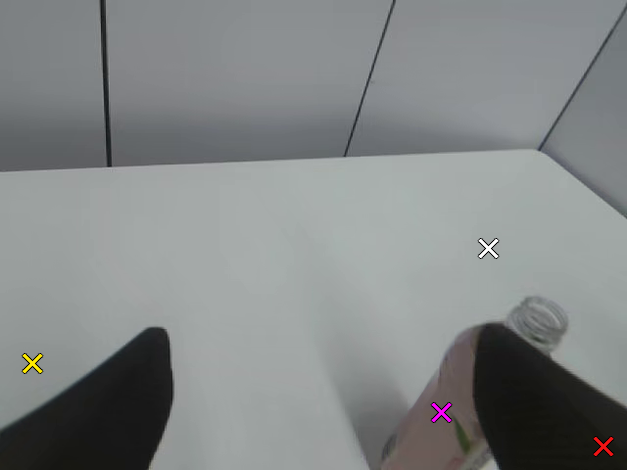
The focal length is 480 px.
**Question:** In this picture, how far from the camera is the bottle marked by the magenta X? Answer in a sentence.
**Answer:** The range from the camera to the bottle marked by the magenta X is 11.8 inches.

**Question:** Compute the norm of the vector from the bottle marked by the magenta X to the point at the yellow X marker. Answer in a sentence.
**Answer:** The direct distance between the bottle marked by the magenta X and the point at the yellow X marker works out to 12.6 inches.

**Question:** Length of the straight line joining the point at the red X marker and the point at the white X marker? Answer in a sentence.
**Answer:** From the point at the red X marker to the point at the white X marker it is 24.1 inches.

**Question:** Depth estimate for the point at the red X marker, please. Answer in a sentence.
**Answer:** The point at the red X marker sits 2.8 inches from the camera.

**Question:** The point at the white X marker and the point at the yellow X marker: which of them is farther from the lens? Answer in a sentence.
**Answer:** Of the two, the point at the white X marker and the point at the yellow X marker, the farther is the point at the white X marker.

